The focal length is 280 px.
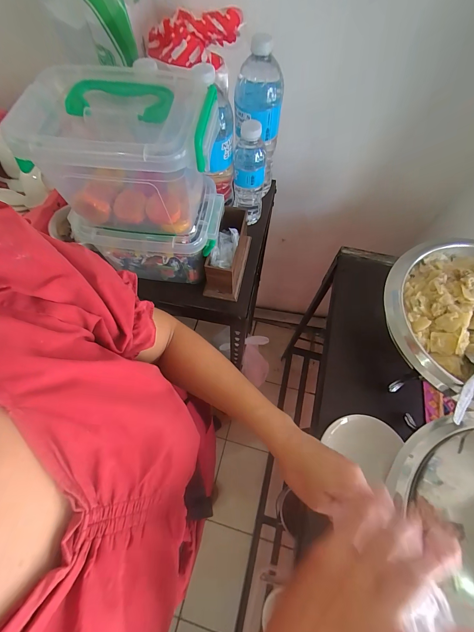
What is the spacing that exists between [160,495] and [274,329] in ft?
4.123

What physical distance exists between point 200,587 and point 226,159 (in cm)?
139.5

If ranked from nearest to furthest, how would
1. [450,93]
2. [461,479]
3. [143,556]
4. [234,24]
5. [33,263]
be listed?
[33,263], [143,556], [461,479], [234,24], [450,93]

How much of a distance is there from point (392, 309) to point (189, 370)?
0.403 meters

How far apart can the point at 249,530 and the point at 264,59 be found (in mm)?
1397

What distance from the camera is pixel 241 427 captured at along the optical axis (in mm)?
1233

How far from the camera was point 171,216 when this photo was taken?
36.8 centimetres

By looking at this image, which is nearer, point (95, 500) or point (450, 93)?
point (95, 500)

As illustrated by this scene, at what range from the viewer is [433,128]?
667mm

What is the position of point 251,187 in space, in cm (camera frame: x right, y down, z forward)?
(2.5, -22.4, 48.1)

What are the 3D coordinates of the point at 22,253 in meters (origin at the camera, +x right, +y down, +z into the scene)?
(-0.133, -0.039, 0.167)

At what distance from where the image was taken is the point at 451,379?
44.0 cm

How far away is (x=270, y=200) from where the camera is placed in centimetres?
61.7

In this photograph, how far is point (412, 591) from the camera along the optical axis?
19.1 cm

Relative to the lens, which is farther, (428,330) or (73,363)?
(428,330)

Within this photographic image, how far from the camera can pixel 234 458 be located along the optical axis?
120.9 centimetres

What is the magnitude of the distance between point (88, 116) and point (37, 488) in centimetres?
36.8

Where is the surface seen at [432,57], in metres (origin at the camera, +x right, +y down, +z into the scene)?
(0.356, -0.472, 0.513)

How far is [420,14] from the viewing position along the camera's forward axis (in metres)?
0.414

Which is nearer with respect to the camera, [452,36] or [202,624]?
[452,36]

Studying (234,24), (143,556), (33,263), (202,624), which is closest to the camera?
(33,263)

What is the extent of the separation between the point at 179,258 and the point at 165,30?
1.142ft

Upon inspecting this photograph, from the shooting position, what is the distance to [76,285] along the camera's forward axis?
19.9 centimetres
